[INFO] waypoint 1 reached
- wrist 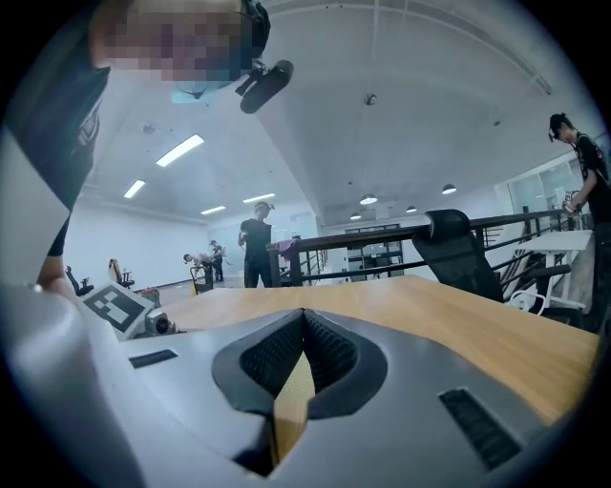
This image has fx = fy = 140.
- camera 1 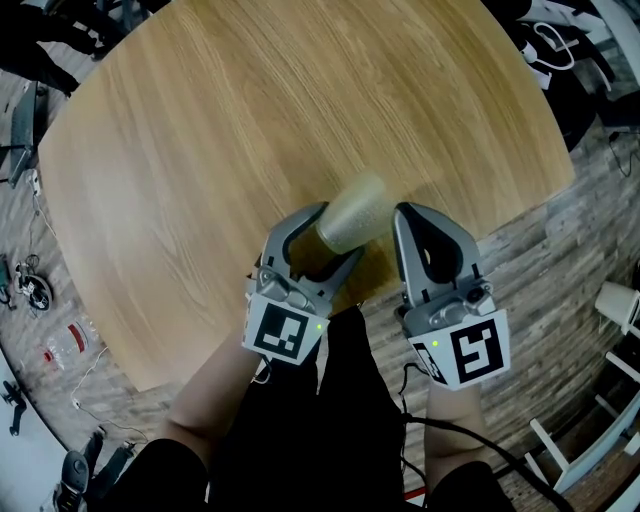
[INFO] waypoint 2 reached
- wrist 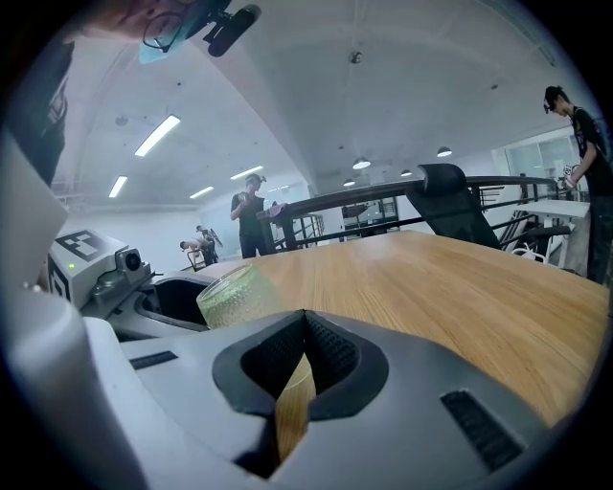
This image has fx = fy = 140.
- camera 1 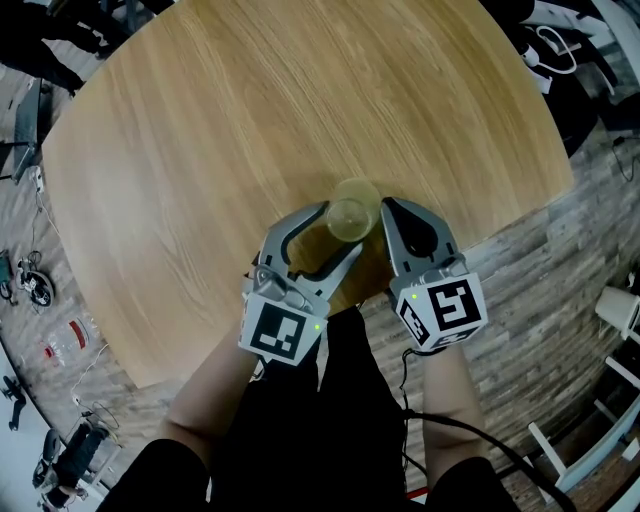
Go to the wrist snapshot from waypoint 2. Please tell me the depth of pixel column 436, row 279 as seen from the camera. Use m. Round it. 0.2 m.
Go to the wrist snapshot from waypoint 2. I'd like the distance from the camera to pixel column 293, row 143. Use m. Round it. 2.0 m.
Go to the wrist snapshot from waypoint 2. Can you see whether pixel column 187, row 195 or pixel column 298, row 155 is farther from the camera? Pixel column 187, row 195.
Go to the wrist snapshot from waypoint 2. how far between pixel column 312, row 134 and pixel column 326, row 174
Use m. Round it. 2.1 m.
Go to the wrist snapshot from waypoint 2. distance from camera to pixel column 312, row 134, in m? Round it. 3.4 m.
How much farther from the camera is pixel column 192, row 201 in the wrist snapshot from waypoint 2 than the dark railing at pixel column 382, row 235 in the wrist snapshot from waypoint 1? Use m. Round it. 4.6 m.
